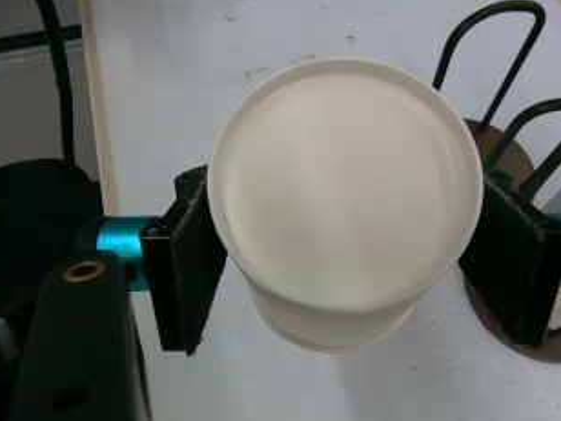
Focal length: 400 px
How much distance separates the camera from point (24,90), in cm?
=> 137.6 cm
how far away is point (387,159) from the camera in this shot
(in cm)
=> 9.4 cm
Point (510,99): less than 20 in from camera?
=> Yes
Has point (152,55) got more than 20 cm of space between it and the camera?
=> Yes
